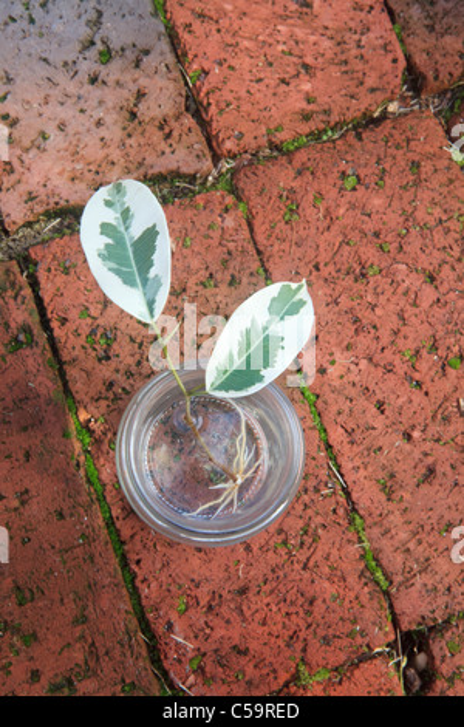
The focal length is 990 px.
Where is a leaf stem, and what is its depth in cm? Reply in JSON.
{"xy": [189, 409], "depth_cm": 44.0}
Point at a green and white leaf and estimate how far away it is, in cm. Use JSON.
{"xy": [129, 248], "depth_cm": 37.8}
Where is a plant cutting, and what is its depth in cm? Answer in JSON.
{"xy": [211, 412], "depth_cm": 45.4}
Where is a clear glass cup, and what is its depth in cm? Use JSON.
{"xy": [209, 461], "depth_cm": 44.4}
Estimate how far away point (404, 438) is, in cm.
46.9
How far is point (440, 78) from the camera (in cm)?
48.2
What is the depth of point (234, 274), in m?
0.467
